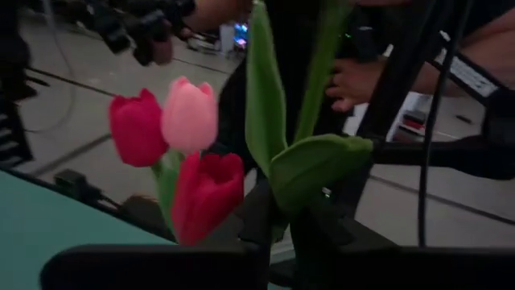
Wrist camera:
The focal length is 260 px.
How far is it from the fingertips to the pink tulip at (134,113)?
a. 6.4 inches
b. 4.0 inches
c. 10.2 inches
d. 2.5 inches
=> b. 4.0 inches
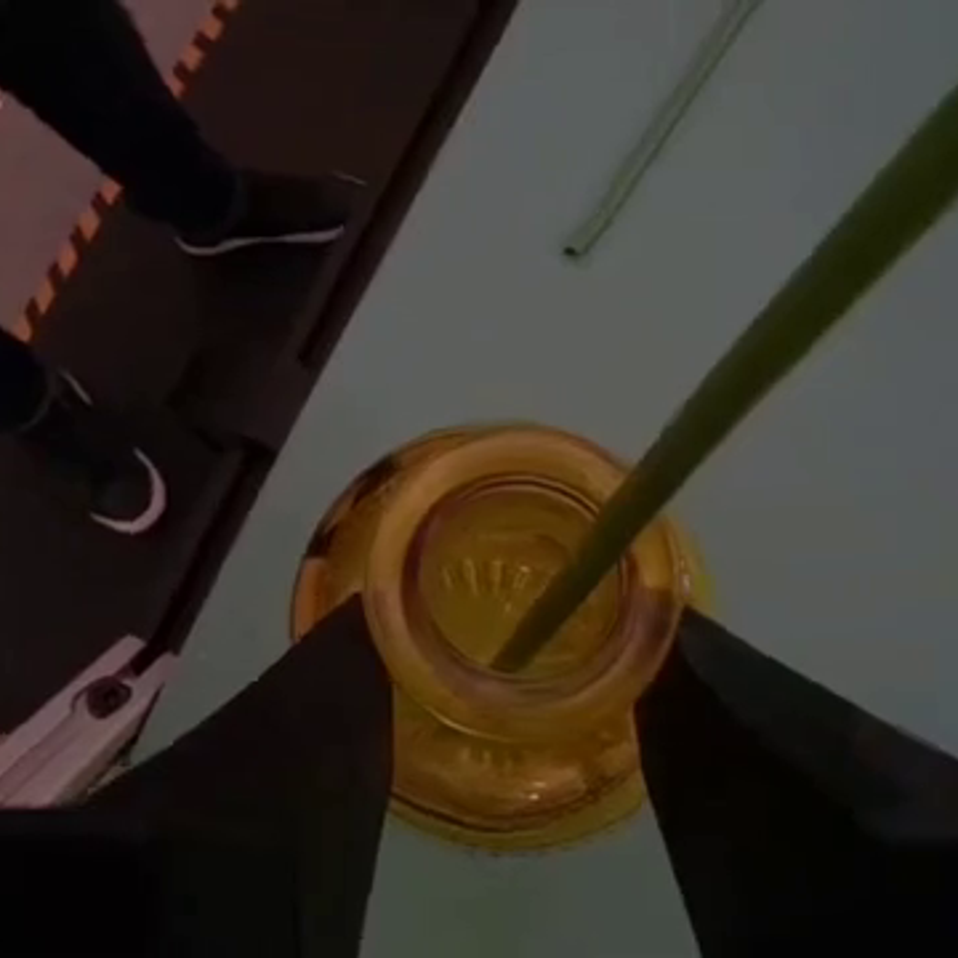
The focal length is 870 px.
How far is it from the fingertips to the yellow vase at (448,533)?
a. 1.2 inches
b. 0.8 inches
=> b. 0.8 inches
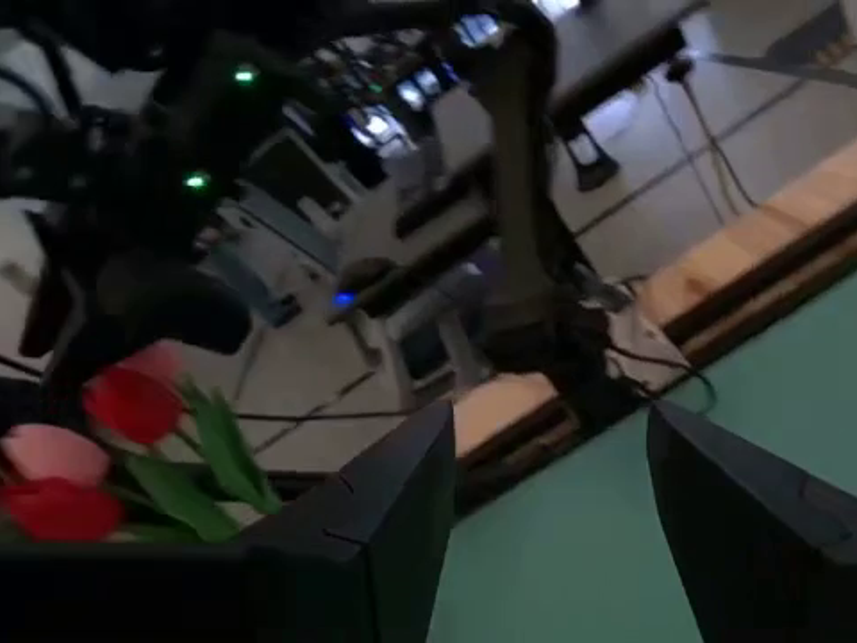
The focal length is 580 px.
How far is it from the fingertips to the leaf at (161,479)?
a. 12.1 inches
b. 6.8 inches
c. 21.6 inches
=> a. 12.1 inches
